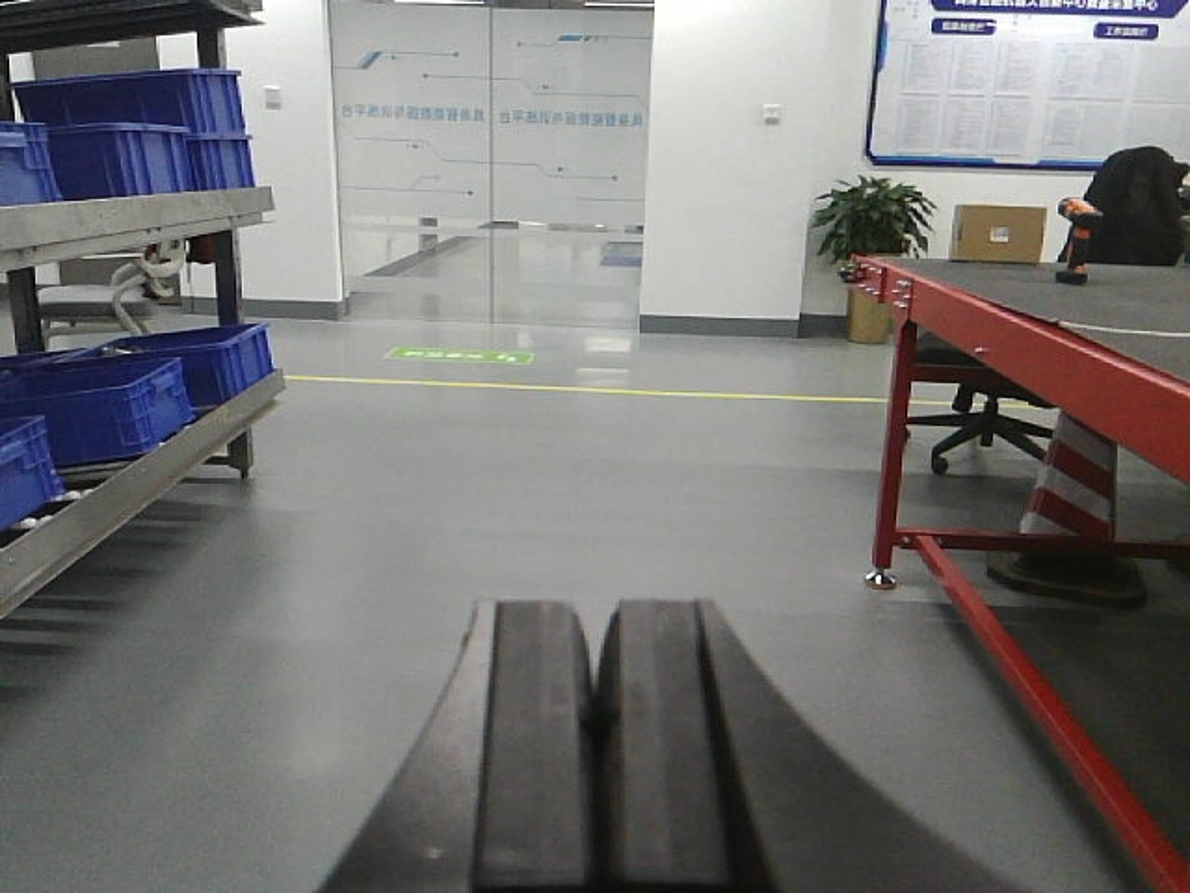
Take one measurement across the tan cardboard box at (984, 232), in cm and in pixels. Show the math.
Physical span ≈ 22.9 cm
Edges: (953, 231), (1042, 235)
Apparent span = sqrt((1042 - 953)^2 + (235 - 231)^2) = 89 px
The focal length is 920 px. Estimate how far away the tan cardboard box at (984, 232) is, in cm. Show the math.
Distance = focal length * physical span / apparent span = 920 * 22.9 / 89 = 236.7 cm
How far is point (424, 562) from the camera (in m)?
2.35
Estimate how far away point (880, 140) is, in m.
5.40
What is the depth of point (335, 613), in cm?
208.9
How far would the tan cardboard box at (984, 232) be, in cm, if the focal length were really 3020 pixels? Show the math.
Distance = focal length * physical span / apparent span = 3020 * 22.9 / 89 = 777.1 cm
